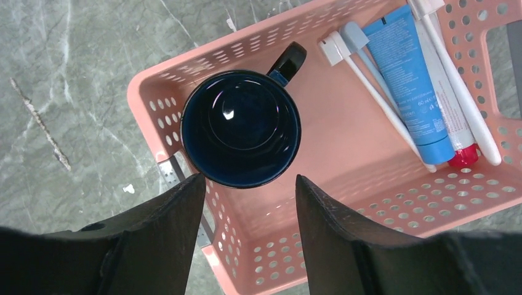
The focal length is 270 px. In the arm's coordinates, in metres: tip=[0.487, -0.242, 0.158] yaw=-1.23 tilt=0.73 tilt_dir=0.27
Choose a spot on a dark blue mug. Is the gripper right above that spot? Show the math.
Dark blue mug: pixel (240, 119)
Where the gripper would land: (247, 146)
Offset right in the picture ≈ -0.007 m
Offset up in the picture ≈ 0.028 m
Picture right, in the arm's axes = (cos(yaw), sin(yaw)) = (cos(-1.23), sin(-1.23)) = (0.334, -0.942)
Picture up, in the arm's axes = (-sin(yaw), cos(yaw)) = (0.942, 0.334)
Move = offset right × picture right + offset up × picture up = -0.007 × (0.334, -0.942) + 0.028 × (0.942, 0.334) = (0.024, 0.016) m
Target = tip + move = (0.487, -0.242) + (0.024, 0.016) = (0.511, -0.226) m
Distance to move = √(0.024² + 0.016²) = 0.029 m
Lined up (within 0.02 m)? 0.029 ≥ 0.02, so no
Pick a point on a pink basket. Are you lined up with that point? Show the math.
Pink basket: pixel (356, 158)
Where the gripper would land: (247, 146)
Offset right in the picture ≈ 0.119 m
Offset up in the picture ≈ -0.015 m
Picture right, in the arm's axes = (cos(yaw), sin(yaw)) = (cos(-1.23), sin(-1.23)) = (0.334, -0.942)
Picture up, in the arm's axes = (-sin(yaw), cos(yaw)) = (0.942, 0.334)
Move = offset right × picture right + offset up × picture up = 0.119 × (0.334, -0.942) + (-0.015) × (0.942, 0.334) = (0.026, -0.117) m
Target = tip + move = (0.487, -0.242) + (0.026, -0.117) = (0.513, -0.359) m
Distance to move = √(0.026² + (-0.117)²) = 0.120 m
Lined up (within 0.02 m)? 0.120 ≥ 0.02, so no
